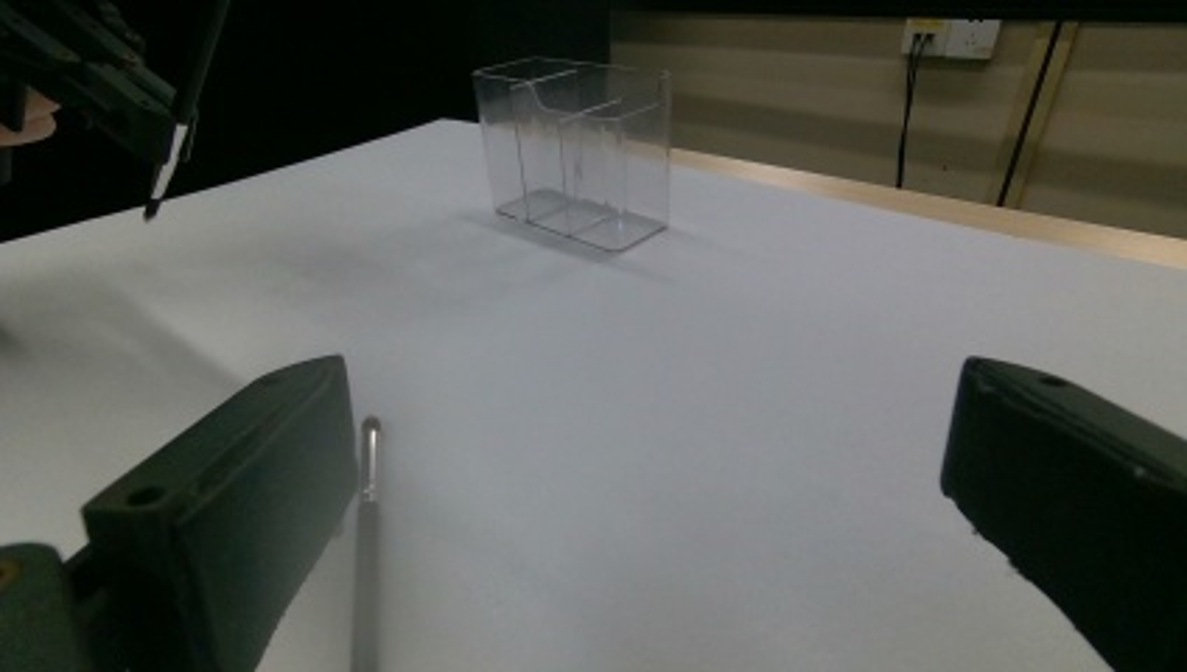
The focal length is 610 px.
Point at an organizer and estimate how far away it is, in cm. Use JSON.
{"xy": [575, 119], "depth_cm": 35.7}
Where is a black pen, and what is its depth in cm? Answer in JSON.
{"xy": [365, 578], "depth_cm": 20.0}
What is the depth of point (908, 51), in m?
1.25
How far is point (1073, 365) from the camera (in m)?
0.27
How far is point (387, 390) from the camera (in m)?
0.28
